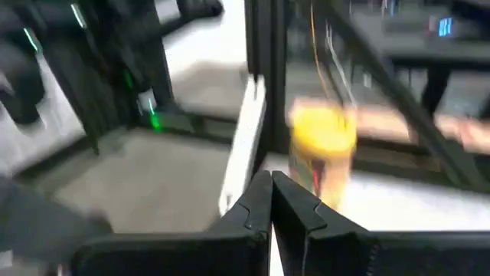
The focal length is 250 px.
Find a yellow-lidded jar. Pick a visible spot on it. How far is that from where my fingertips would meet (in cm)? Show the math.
Where the fingertips would meet: at (272, 180), depth ≈ 10.9 cm
Yellow-lidded jar: at (324, 135), depth ≈ 18.9 cm
Forward = object depth - fingertip depth = 18.9 - 10.9 = 8.0 cm
Right of the fingertips ≈ 4.7 cm
Down from the fingertips ≈ -2.1 cm
Total distance = √(forward² + right² + down²) = √(8.0² + 4.7² + (-2.1)²) = 9.5 cm
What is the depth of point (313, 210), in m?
0.069
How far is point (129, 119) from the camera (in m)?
0.422
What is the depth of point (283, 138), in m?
0.325
